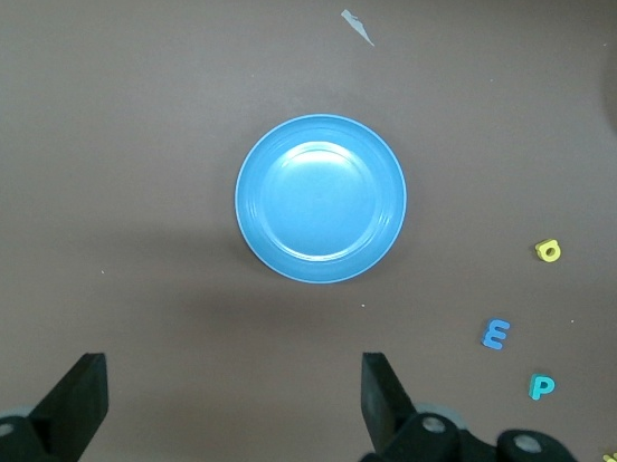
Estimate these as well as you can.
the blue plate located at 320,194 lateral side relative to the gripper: right
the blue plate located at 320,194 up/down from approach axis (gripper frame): up 3.6 cm
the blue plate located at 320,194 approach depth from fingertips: 36.0 cm
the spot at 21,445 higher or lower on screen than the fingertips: lower
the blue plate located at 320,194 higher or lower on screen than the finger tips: higher
